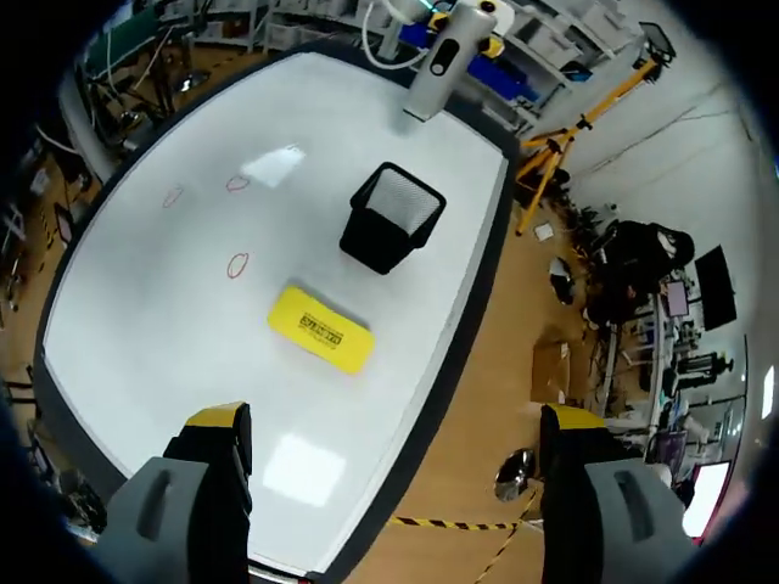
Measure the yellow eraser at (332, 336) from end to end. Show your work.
Actual size ≈ 10.8 cm
Endpoints: (276, 303), (366, 357)
Apparent size = √((366 − 276)² + (357 − 303)²) = 105 px
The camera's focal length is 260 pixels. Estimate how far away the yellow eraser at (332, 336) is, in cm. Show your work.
Distance from the camera = focal length × actual size / apparent size = 260 × 10.8 / 105 = 26.7 cm
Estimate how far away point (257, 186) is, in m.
0.284
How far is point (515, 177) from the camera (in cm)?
48.6
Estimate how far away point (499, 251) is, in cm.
40.6
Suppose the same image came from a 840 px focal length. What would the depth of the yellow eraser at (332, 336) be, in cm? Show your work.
Distance from the camera = focal length × actual size / apparent size = 840 × 10.8 / 105 = 86.4 cm
